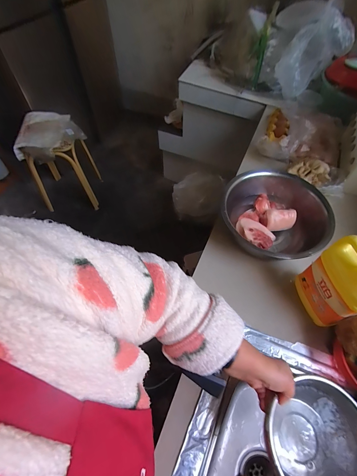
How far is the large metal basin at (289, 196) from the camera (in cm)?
69.4
